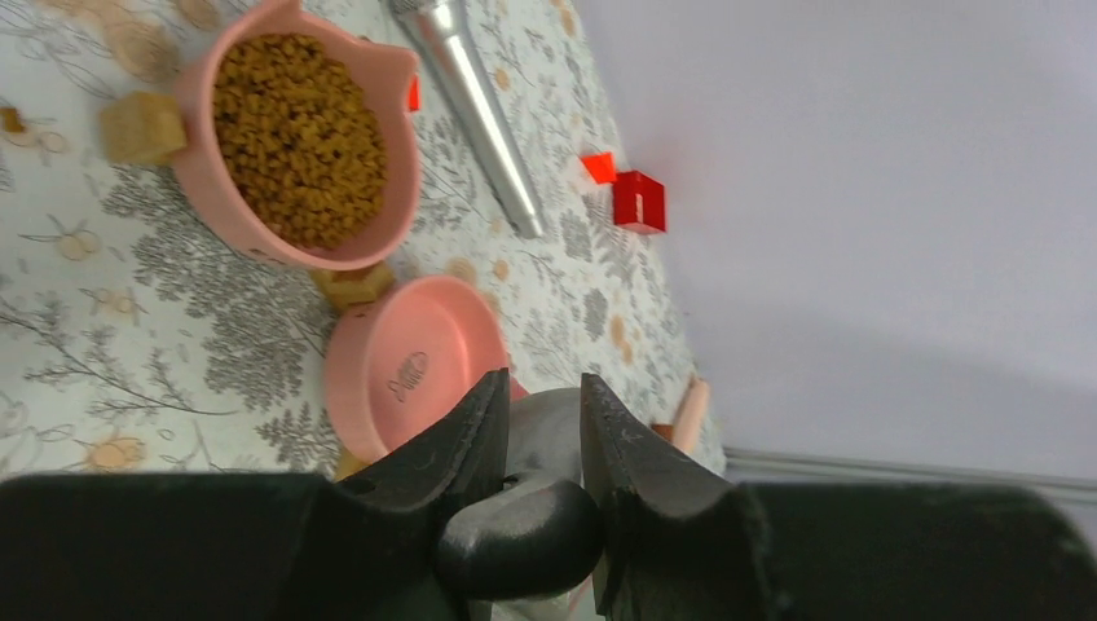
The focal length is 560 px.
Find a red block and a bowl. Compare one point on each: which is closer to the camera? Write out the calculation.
Red block: at (638, 190), depth ~ 67.5 cm
Bowl: at (378, 64), depth ~ 30.5 cm
Depths: 30.5 < 67.5
Closer: bowl
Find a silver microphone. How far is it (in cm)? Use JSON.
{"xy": [489, 136], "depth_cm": 44.2}
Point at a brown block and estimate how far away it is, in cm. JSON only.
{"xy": [139, 119], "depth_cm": 22.0}
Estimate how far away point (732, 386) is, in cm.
97.5
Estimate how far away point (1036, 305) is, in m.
0.670
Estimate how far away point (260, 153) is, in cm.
26.4
